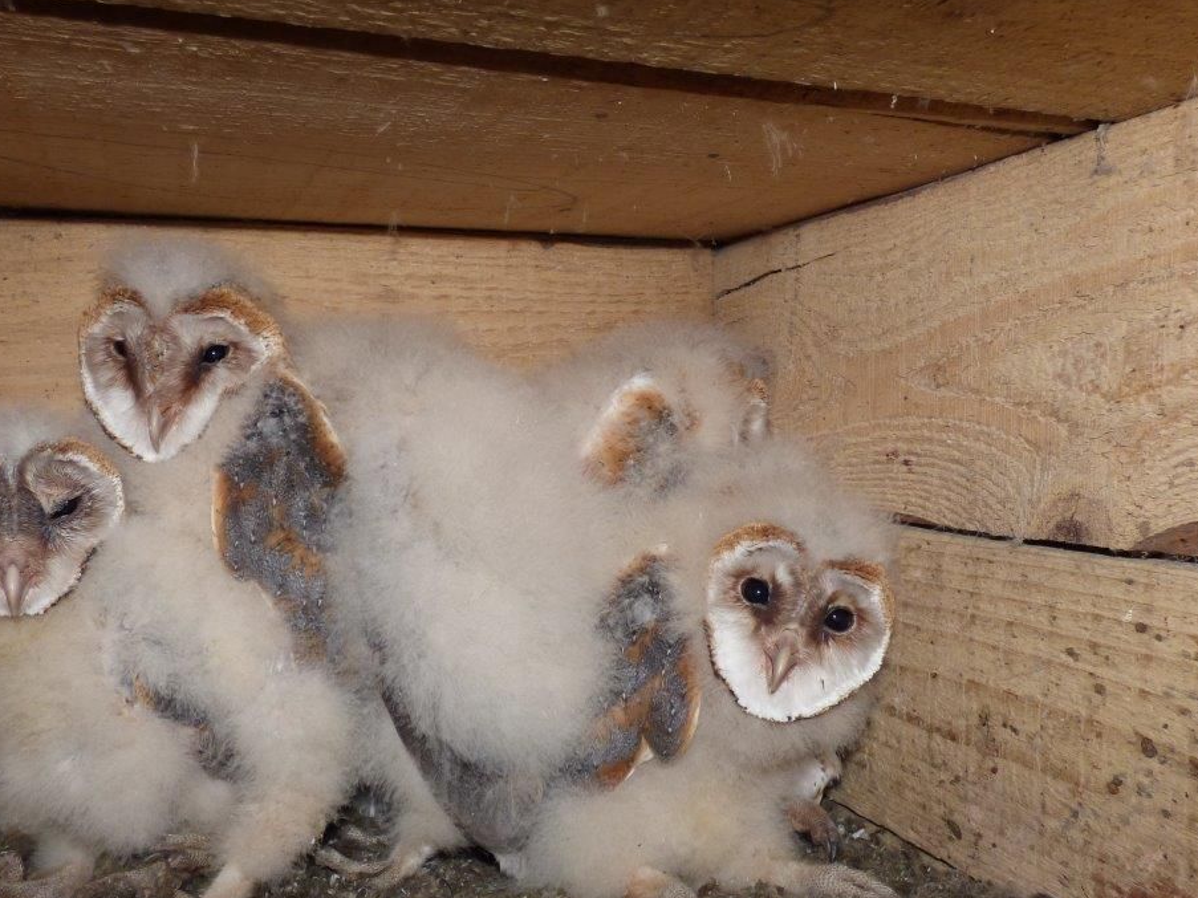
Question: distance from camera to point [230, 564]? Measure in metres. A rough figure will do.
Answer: 0.51

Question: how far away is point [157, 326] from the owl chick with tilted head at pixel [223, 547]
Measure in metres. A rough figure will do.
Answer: 0.10

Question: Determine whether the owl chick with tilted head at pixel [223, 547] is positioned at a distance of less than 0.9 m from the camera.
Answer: Yes

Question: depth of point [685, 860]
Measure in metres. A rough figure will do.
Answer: 0.54

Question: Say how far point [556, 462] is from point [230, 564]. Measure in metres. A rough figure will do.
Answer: 0.15

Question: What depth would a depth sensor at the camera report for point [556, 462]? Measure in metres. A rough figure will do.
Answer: 0.53

